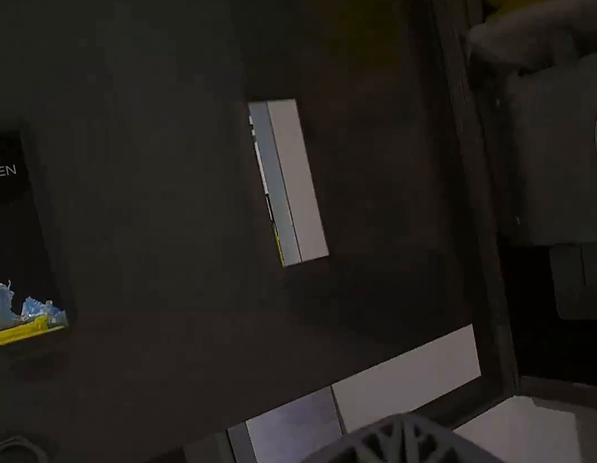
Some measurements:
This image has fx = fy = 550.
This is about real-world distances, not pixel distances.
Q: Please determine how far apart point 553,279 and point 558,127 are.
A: roughly 85 mm
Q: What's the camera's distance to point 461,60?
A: roughly 300 mm
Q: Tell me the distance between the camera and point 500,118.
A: roughly 308 mm
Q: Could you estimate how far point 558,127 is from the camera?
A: roughly 278 mm
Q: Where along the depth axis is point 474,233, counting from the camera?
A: roughly 321 mm
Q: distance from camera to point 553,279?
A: roughly 290 mm
